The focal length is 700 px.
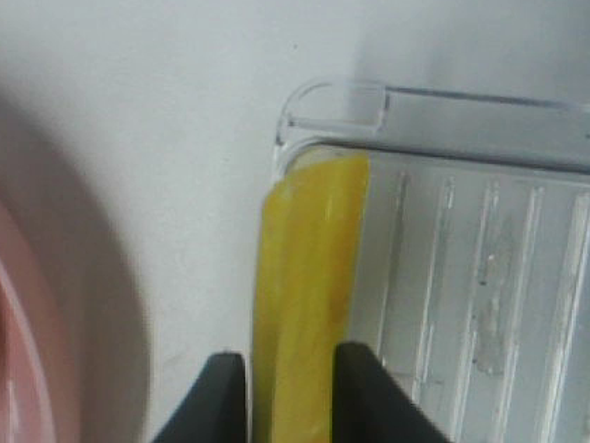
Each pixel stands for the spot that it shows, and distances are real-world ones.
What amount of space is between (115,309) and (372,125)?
9.0cm

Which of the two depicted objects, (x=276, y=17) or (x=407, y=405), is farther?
(x=276, y=17)

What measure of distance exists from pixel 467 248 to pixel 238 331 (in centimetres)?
6.7

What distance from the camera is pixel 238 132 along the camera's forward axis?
0.619 feet

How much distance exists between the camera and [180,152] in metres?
0.192

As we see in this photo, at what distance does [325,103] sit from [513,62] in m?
0.048

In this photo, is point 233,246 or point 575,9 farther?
point 233,246

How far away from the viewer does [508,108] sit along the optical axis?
179 mm

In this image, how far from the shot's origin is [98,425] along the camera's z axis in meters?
0.208

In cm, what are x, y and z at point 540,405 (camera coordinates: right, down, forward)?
(6.6, 4.9, 19.1)

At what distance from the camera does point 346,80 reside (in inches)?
7.16

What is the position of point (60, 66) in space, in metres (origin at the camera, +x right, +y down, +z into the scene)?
(-0.064, -0.043, 0.192)

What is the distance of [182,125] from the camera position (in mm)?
190

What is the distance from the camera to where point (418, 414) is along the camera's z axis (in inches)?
3.71

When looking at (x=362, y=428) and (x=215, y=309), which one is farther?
(x=215, y=309)

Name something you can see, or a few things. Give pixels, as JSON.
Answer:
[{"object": "yellow cheese slice", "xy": [311, 257]}]

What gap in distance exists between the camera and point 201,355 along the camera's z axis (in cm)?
20.1

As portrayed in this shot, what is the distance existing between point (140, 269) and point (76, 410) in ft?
0.134
